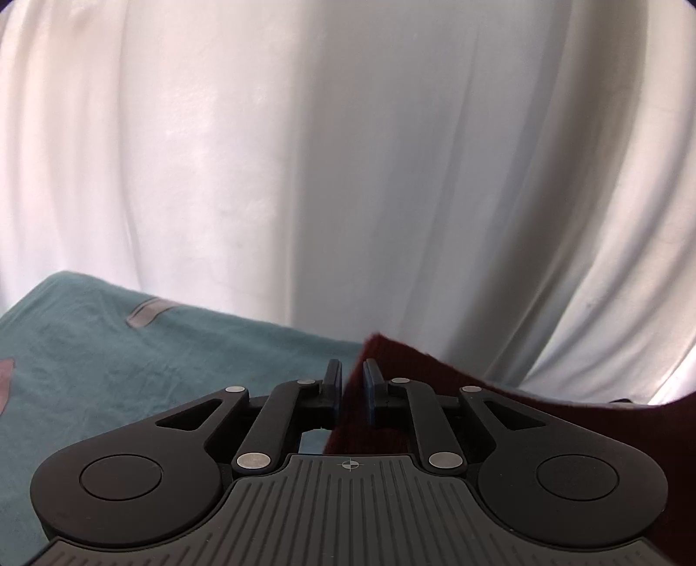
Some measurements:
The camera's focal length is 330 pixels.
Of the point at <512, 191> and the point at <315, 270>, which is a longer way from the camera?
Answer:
the point at <315, 270>
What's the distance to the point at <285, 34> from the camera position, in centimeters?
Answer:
21.8 centimetres
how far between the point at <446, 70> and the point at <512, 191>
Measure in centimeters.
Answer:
12.4 centimetres
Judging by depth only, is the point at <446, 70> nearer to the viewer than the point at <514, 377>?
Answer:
yes
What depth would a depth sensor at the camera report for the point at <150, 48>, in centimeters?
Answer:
22.0 centimetres
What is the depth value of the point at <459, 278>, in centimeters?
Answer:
32.2 centimetres
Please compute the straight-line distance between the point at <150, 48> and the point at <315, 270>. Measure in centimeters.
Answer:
30.1 centimetres
